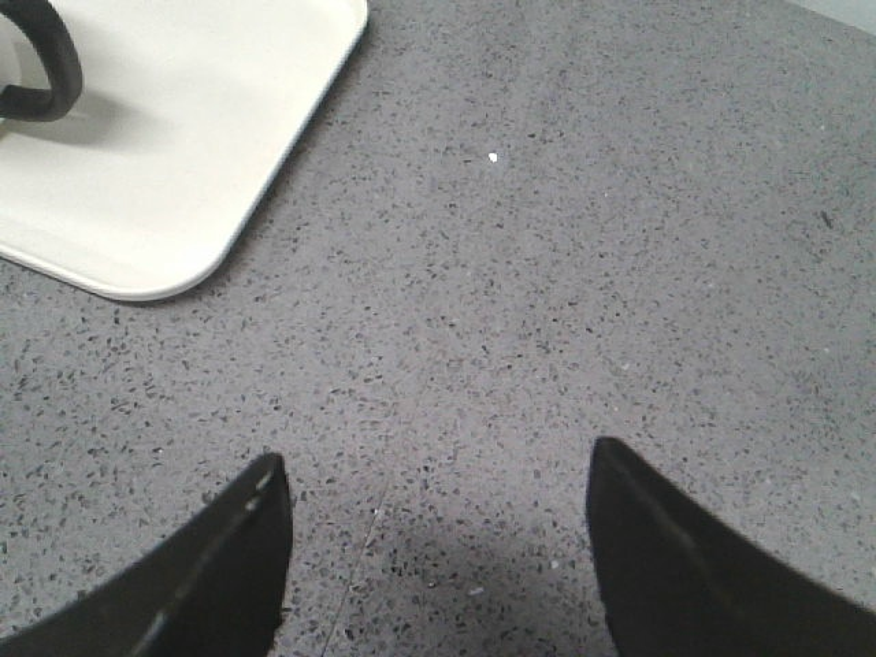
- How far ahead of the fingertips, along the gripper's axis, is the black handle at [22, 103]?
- 0.187 metres.
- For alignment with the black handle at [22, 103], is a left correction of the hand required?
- Yes.
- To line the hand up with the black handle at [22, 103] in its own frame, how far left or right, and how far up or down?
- 0.170 metres to the left, then 0.054 metres up.
